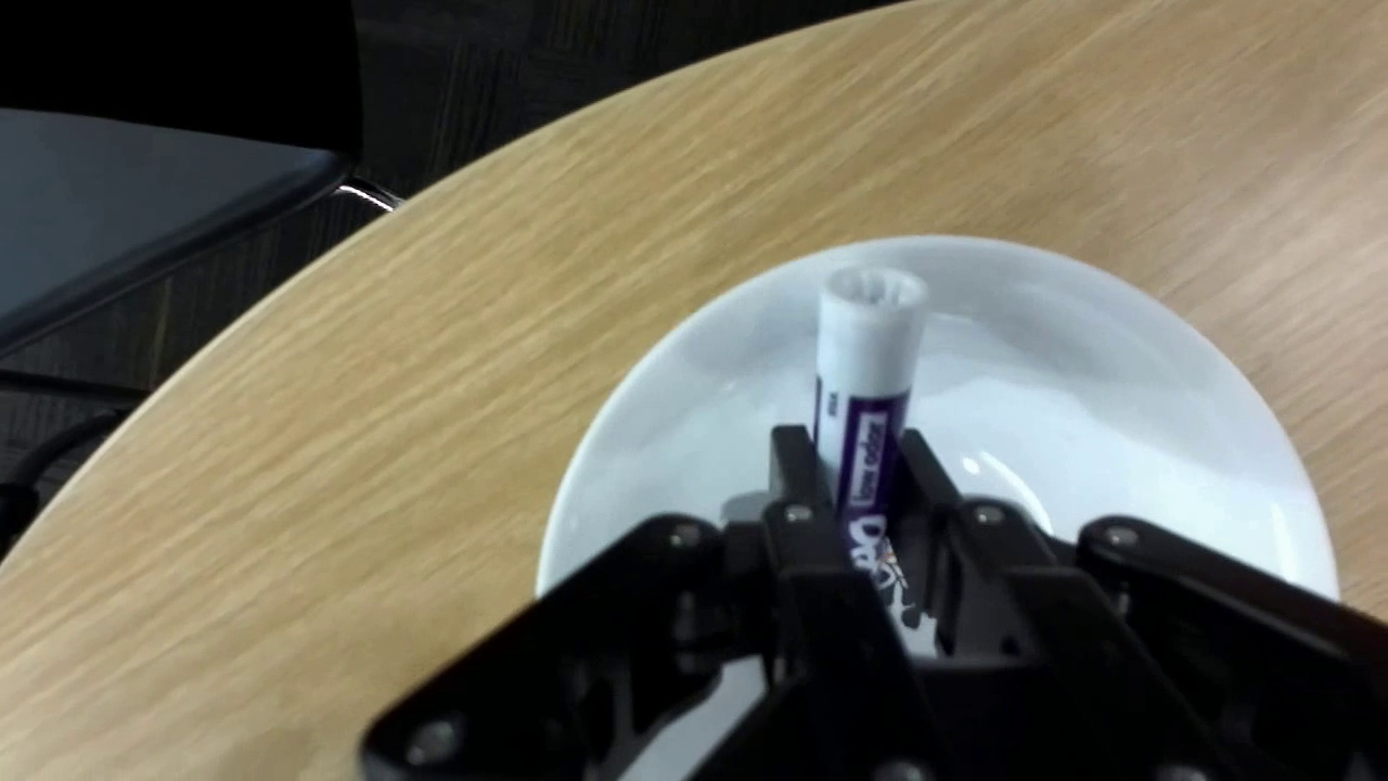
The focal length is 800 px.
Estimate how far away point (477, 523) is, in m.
0.23
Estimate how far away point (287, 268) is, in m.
0.96
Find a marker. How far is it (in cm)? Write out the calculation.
Pixel: (870, 296)
Edges: (816, 413), (904, 426)
Span in the image = √((904 − 816)² + (426 − 413)²) = 89 px
True span ≈ 1.6 cm
Depth = focal length × true span ÷ span in the image = 800 × 1.6 ÷ 89 = 14.4 cm
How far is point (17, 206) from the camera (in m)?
0.51
